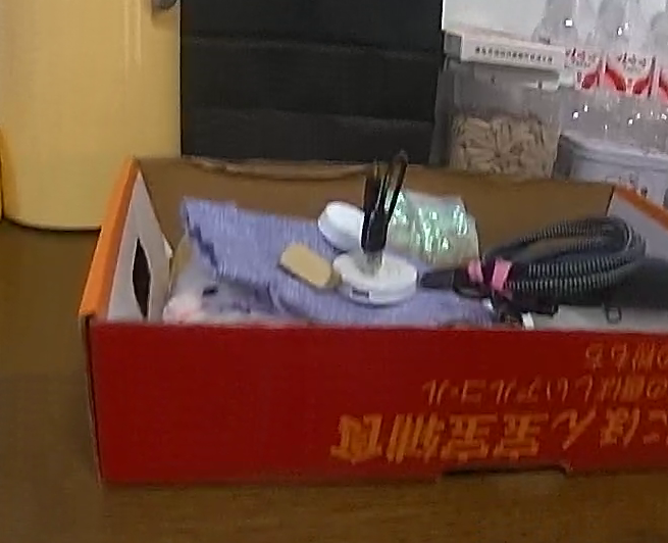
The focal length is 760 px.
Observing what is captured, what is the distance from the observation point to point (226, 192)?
18.29 inches

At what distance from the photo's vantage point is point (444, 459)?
28.9 centimetres

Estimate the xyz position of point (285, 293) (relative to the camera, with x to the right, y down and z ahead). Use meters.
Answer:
(-0.019, 0.009, 0.301)

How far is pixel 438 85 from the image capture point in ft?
2.235

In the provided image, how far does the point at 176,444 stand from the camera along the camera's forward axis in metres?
0.266

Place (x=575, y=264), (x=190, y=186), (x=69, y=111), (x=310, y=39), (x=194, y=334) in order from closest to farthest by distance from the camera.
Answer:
(x=194, y=334)
(x=575, y=264)
(x=190, y=186)
(x=69, y=111)
(x=310, y=39)

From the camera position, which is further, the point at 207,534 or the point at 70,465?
the point at 70,465

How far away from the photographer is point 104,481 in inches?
10.61

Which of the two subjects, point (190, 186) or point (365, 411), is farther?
point (190, 186)

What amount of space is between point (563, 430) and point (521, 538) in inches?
1.90

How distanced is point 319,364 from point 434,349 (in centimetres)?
4.1

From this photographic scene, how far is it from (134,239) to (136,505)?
14.5 cm

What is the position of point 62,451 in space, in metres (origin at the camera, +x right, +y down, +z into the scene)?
(-0.110, 0.072, 0.290)

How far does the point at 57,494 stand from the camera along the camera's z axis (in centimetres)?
26.5

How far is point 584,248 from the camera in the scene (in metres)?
0.357

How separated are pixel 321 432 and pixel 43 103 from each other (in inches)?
13.56

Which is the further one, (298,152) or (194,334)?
(298,152)

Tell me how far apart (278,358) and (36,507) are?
10.7 cm

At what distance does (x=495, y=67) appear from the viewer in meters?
0.636

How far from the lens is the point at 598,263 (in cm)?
34.3

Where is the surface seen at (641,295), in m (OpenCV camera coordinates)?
(0.154, 0.008, 0.358)

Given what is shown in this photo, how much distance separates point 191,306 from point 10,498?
0.349ft

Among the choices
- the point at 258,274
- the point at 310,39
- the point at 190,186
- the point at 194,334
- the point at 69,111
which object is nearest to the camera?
the point at 194,334
